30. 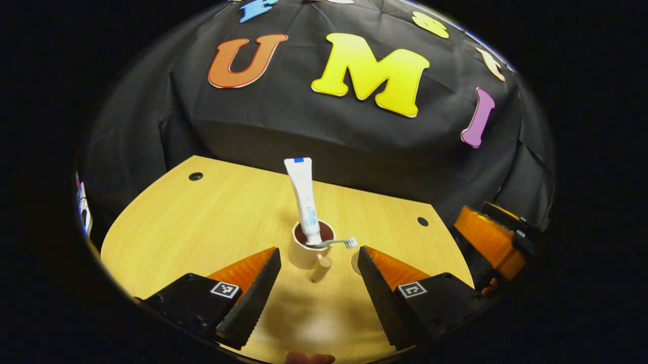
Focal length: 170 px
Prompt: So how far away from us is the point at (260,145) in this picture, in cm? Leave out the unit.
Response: 55.0

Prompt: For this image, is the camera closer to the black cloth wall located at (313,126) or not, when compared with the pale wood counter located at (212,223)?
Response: no

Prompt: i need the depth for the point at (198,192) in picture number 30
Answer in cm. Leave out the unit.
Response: 40.4

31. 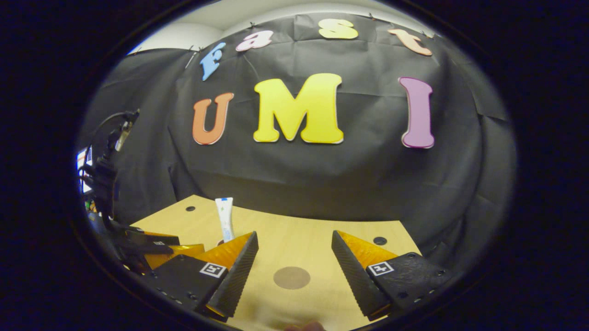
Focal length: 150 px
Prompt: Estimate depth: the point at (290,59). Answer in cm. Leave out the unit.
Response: 48.0

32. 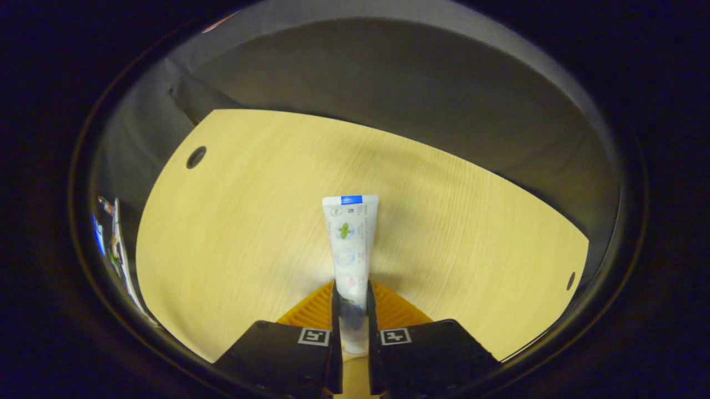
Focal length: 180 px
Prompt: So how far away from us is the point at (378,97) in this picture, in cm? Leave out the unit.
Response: 17.3

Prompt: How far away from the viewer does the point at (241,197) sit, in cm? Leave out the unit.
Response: 22.5

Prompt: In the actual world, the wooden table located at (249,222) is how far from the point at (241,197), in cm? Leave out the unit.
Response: 4.9

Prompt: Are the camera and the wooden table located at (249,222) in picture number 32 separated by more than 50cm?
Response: no

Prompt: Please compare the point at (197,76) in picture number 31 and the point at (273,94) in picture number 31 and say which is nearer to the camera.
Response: point at (273,94) in picture number 31

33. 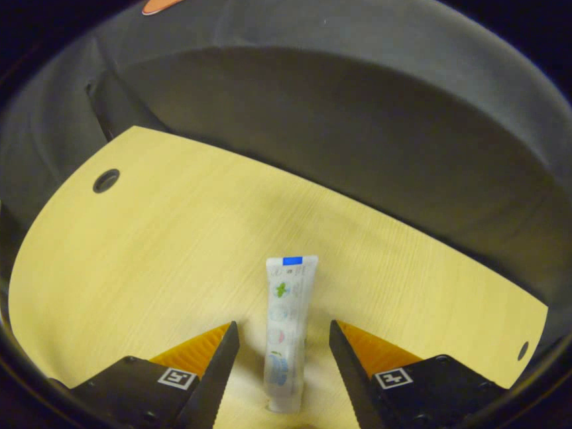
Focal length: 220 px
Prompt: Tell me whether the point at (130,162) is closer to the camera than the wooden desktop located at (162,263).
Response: no

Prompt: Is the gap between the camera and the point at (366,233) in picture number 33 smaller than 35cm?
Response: yes

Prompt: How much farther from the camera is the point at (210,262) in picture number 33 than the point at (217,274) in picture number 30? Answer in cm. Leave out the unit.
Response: 13.2

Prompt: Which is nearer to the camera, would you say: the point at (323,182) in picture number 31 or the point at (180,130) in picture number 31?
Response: point at (323,182) in picture number 31

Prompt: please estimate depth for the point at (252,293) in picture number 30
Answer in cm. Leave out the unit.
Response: 7.5

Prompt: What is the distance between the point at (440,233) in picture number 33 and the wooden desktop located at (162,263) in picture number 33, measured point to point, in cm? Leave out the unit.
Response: 34.3

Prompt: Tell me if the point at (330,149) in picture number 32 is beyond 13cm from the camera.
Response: yes

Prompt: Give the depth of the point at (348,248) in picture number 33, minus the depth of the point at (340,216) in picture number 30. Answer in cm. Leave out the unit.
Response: -25.2

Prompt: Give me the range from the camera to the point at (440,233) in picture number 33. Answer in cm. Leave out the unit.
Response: 21.1

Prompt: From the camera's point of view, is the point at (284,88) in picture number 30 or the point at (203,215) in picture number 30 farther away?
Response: point at (284,88) in picture number 30

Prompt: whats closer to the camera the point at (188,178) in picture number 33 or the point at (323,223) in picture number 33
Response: point at (323,223) in picture number 33

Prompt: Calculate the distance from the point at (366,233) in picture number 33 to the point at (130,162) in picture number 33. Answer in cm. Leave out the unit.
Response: 46.7

